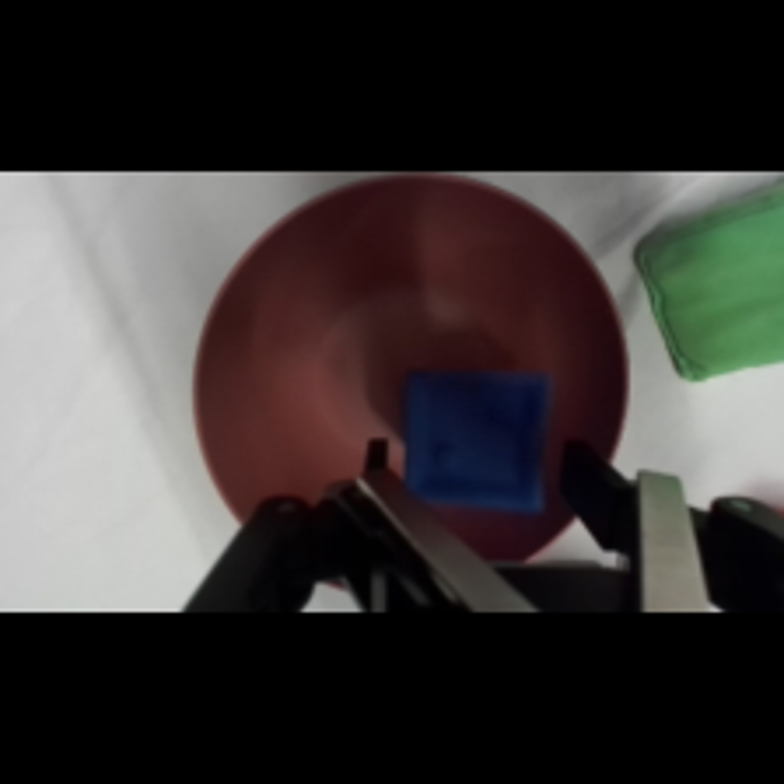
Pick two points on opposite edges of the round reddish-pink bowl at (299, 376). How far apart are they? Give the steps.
Real size ≈ 16.7 cm
Opposite edges: (209, 325), (620, 393)
Size in pixels = √((620 − 209)² + (393 − 325)²) = 417 px
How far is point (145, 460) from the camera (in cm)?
22.9
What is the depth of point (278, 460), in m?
0.203
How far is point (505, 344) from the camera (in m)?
0.219
